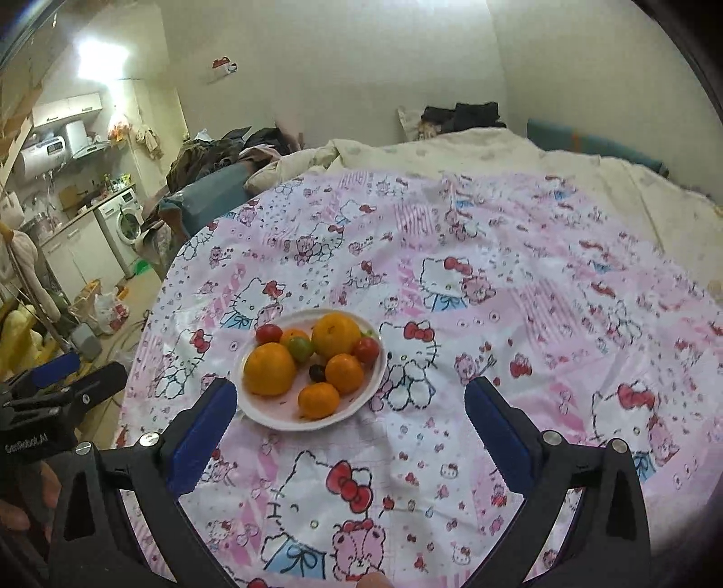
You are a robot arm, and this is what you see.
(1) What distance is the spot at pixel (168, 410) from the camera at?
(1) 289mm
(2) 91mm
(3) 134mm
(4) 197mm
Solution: 1
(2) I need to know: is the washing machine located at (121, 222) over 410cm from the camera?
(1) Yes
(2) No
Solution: 2
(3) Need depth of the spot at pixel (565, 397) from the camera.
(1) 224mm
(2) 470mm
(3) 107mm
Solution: 1
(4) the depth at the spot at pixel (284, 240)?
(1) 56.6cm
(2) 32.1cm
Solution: 1
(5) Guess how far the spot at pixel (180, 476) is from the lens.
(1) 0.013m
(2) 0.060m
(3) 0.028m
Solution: 2
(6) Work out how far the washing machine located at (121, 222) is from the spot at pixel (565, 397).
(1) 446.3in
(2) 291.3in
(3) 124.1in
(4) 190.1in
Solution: 3
